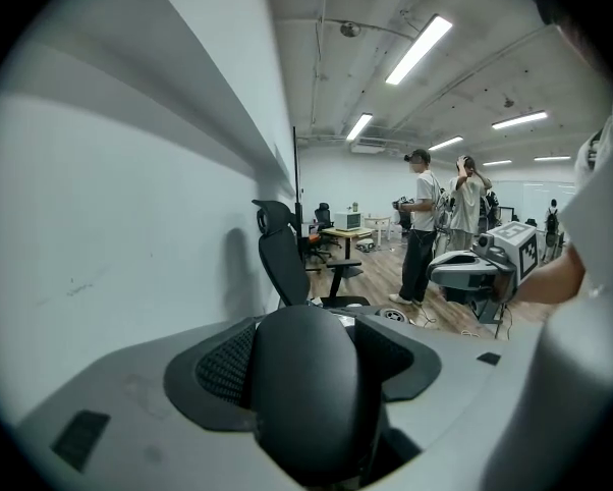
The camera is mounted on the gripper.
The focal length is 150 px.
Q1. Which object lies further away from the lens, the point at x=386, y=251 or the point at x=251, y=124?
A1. The point at x=386, y=251

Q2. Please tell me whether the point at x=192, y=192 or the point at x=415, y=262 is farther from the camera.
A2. The point at x=415, y=262

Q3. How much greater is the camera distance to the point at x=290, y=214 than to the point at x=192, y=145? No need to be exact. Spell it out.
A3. Five hundred fifty-four millimetres

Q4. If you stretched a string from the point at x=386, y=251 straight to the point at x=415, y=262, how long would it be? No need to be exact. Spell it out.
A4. Two thousand one hundred forty-one millimetres

